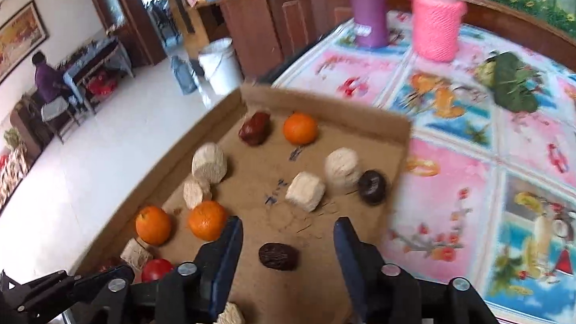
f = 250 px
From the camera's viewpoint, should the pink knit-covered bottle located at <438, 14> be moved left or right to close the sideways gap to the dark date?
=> Left
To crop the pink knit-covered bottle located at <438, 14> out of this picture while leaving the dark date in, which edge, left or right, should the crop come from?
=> Right
